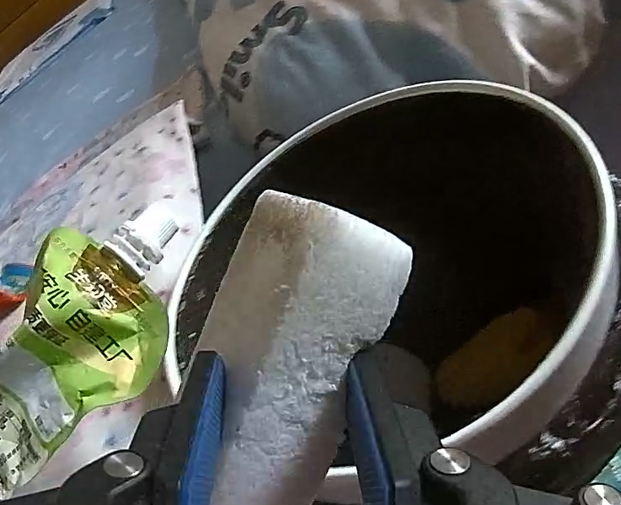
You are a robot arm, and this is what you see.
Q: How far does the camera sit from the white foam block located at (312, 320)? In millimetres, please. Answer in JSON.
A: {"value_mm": 111}
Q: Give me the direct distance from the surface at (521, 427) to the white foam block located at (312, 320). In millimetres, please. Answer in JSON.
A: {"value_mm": 79}
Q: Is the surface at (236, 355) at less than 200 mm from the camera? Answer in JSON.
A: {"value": true}
